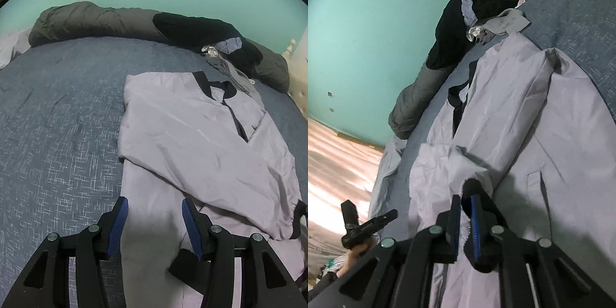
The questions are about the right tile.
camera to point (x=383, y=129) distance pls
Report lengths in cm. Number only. 172.1
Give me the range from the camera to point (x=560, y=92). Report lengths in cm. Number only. 13.9
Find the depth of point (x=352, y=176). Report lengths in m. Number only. 1.573
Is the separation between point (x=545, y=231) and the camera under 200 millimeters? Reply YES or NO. YES.
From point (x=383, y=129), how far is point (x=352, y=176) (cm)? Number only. 71.1
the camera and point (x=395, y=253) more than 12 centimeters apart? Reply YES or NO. NO.
